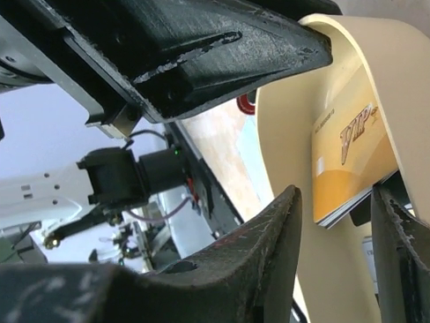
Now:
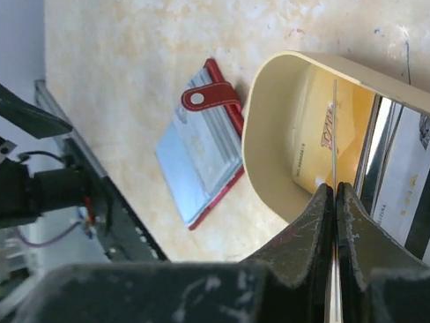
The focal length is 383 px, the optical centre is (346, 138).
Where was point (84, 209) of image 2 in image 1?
[188, 189]
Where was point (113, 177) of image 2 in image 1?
[208, 162]
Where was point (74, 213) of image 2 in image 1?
[183, 190]
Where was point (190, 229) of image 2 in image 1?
hidden
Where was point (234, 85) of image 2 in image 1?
hidden
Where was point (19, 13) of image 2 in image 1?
out of view
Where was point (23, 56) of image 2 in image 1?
hidden
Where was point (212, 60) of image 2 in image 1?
hidden
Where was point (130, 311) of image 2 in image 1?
on the gripper
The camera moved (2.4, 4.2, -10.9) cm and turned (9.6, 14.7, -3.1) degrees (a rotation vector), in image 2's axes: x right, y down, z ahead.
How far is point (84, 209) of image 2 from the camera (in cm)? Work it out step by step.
Same point in image 1: (188, 189)
Lens distortion: too large to triangulate
Estimated depth ≈ 62.5 cm
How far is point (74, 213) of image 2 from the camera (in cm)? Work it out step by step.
Same point in image 1: (183, 190)
Lens distortion: too large to triangulate
Estimated depth ≈ 67.7 cm
